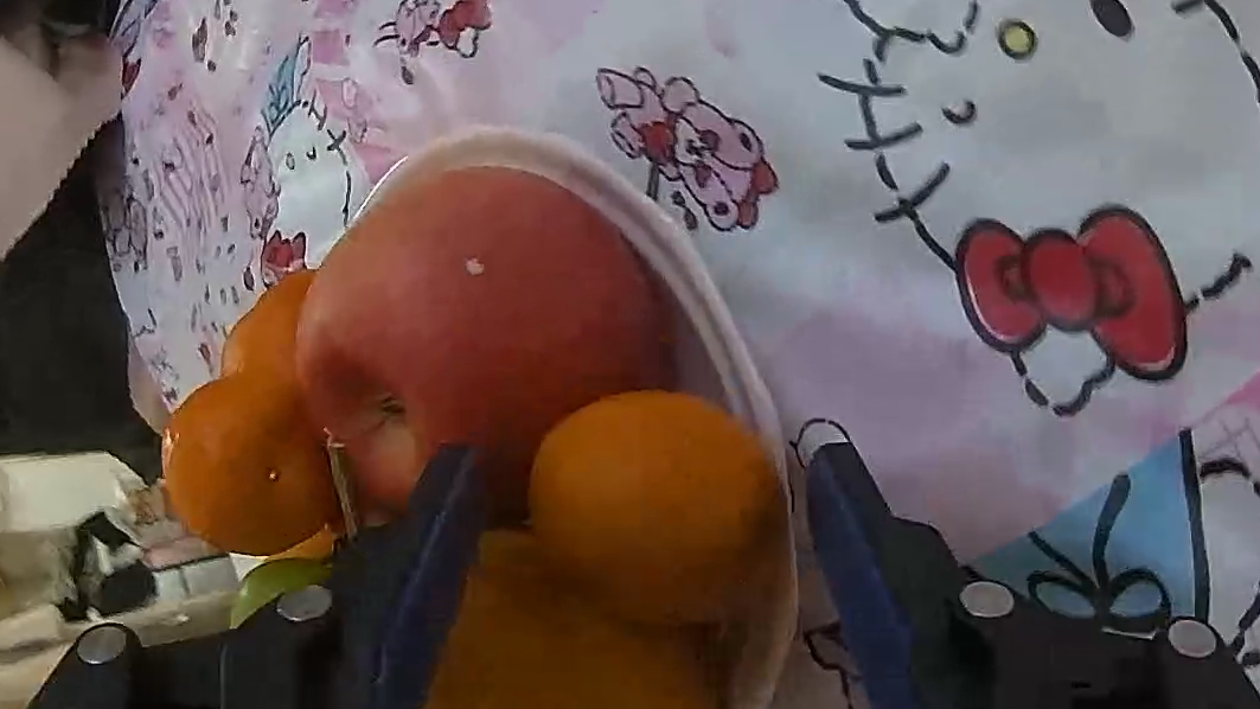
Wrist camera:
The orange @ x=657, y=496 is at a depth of 11.1 cm.
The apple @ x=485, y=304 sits 13.2 cm from the camera.
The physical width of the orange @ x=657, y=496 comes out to 4.3 cm.
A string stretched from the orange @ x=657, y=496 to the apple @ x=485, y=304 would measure 4.7 cm.
